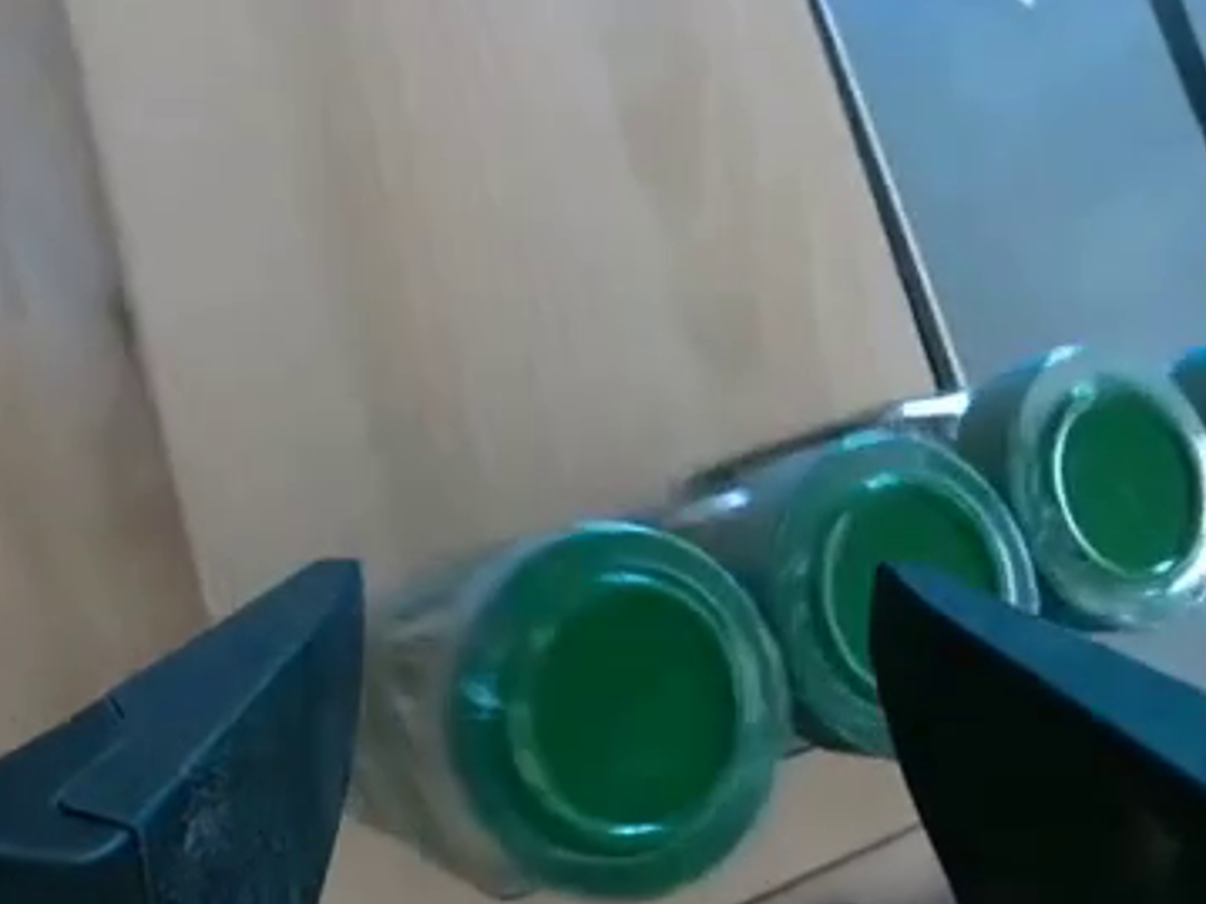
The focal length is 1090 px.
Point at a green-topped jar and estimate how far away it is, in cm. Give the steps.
Position in the image: (579, 704)
Edges: (568, 890), (579, 524)
Span in pixels = sqrt((579 - 568)**2 + (890 - 524)**2) = 366 px
Real span ~ 4.3 cm
Distance = focal length * real span / span in pixels = 1090 * 4.3 / 366 = 12.8 cm
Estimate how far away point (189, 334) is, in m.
0.23
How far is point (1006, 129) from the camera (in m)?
1.52
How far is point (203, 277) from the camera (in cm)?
23.2
